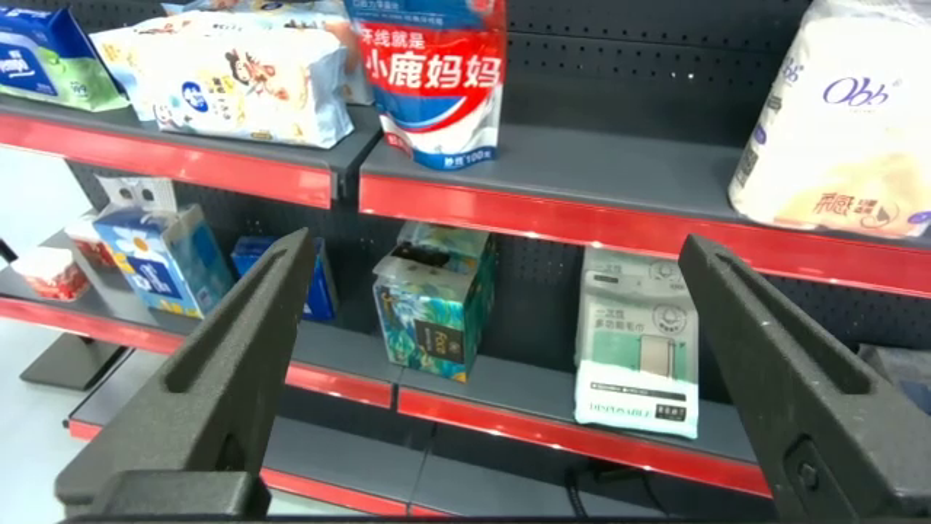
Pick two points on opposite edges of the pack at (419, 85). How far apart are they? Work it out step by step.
Actual span ≈ 12.5 cm
Opposite edges: (373, 85), (502, 85)
Apparent span = 502 - 373 = 129 px
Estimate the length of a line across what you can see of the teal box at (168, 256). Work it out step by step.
Actual span ≈ 16.0 cm
Opposite edges: (128, 282), (210, 230)
Apparent span = sqrt((210 - 128)^2 + (282 - 230)^2) = 97 px
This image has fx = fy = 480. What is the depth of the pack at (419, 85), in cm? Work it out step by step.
Depth = focal length * actual span / apparent span = 480 * 12.5 / 129 = 46.5 cm
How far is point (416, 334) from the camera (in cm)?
69.4
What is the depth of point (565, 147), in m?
0.52
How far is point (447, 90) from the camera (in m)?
0.45
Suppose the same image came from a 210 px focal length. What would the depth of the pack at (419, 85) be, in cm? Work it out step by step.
Depth = focal length * actual span / apparent span = 210 * 12.5 / 129 = 20.3 cm
